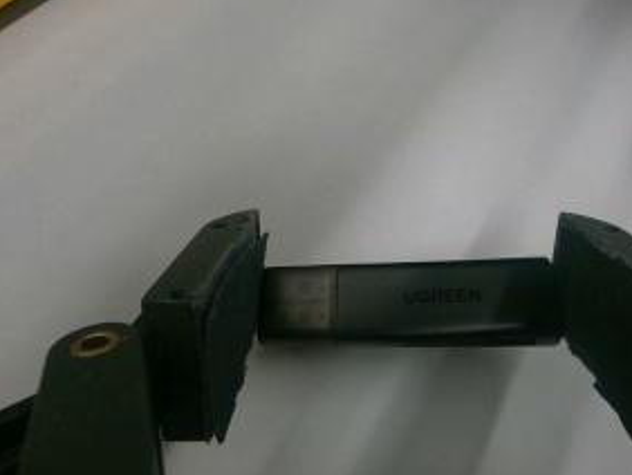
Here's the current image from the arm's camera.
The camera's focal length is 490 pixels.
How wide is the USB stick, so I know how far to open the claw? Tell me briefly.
From the image, the width of the USB stick is estimated at 14 mm.

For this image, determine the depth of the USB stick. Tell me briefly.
Seen from the camera, the USB stick lies at a depth of 85 mm.

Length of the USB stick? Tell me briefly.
In real life, the USB stick is about 53 mm long.

